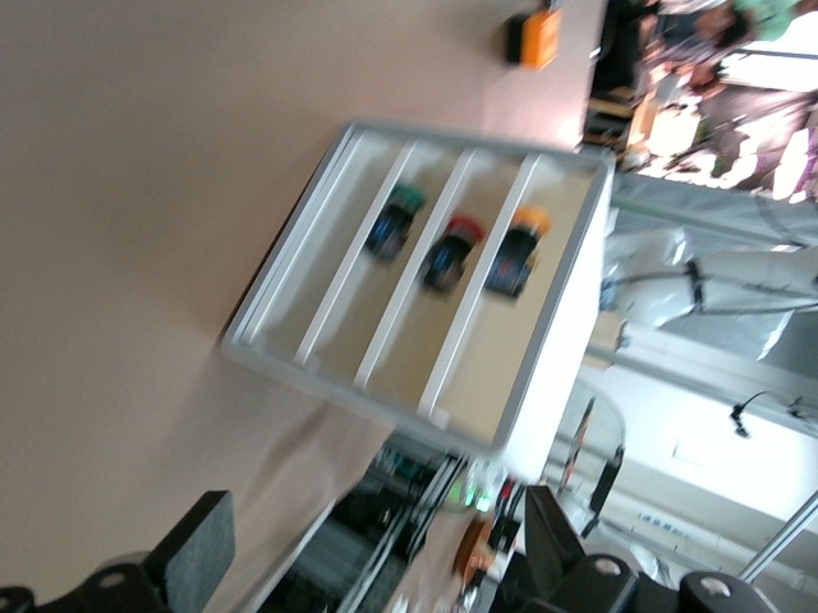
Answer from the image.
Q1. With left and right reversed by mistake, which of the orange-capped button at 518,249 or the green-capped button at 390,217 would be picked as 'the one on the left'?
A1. The orange-capped button.

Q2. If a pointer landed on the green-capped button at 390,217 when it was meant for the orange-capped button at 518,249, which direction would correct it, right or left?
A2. Right.

